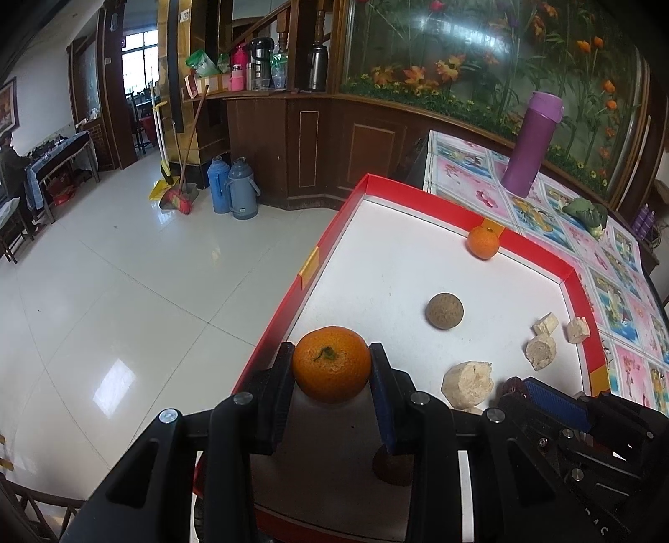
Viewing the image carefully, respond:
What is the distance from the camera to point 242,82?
3.788ft

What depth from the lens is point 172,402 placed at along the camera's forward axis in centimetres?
76.9

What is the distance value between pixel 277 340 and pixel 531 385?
0.500 feet

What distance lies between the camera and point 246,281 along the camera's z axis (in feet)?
3.911

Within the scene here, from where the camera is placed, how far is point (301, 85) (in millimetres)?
1159

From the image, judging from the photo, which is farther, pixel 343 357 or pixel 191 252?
pixel 191 252

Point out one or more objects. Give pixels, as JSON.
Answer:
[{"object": "tiled floor", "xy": [105, 293]}]

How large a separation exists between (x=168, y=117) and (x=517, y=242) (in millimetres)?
2173

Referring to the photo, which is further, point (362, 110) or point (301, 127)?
point (301, 127)

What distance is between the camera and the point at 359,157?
52.69 inches

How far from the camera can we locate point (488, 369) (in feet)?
0.387

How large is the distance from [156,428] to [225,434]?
0.083 ft

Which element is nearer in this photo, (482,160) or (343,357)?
(343,357)

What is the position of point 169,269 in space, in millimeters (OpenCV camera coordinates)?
(-888, -75, 1207)

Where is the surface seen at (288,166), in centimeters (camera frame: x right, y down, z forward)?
(-25.2, -67.9, 138.2)

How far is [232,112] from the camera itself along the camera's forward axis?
47.15 inches

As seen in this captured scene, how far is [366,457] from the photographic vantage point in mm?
102

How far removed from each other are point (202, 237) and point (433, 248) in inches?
58.20
